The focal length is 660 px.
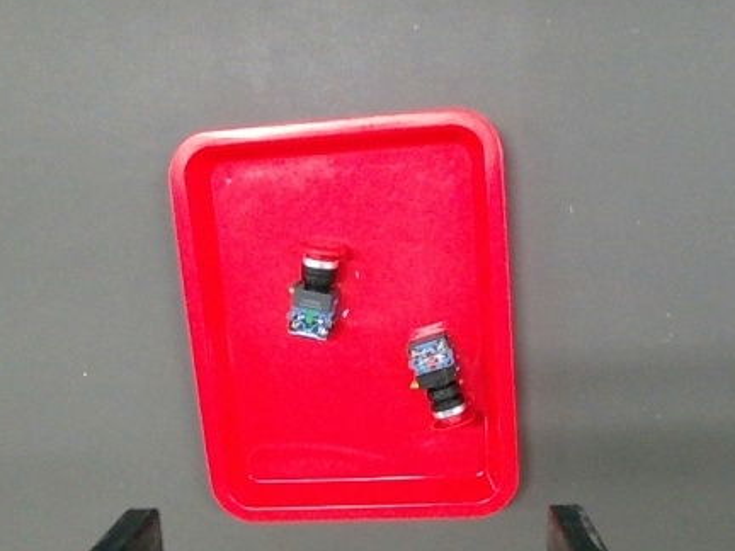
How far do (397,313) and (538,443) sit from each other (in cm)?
16.4

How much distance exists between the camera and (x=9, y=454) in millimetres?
628

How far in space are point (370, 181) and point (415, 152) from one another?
0.04 m

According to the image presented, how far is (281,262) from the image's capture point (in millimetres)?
562

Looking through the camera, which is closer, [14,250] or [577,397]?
[577,397]

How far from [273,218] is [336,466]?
0.23m

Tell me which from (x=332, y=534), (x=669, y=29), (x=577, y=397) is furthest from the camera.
(x=332, y=534)

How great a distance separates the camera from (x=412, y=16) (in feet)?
1.70

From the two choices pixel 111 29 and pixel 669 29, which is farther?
pixel 111 29

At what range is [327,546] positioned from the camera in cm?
59.5

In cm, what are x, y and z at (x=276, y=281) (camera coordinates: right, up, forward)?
(-7.7, -0.6, 56.5)

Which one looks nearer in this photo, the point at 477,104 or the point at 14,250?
the point at 477,104

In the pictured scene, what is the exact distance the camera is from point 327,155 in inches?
21.40

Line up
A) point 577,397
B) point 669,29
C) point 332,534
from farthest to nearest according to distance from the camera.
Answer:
point 332,534 > point 577,397 > point 669,29

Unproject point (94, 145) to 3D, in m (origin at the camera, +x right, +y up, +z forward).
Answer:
(-0.230, 0.110, 0.572)

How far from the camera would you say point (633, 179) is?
51.2 centimetres

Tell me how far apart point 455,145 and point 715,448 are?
13.09 inches

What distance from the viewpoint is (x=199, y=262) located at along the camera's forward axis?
0.55 m

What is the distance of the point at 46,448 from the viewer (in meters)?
0.62

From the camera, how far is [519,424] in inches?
21.78

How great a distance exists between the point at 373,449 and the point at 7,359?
13.58 inches

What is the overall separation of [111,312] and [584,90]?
44.0 centimetres

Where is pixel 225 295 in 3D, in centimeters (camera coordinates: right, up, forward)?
(-12.1, -1.7, 57.3)
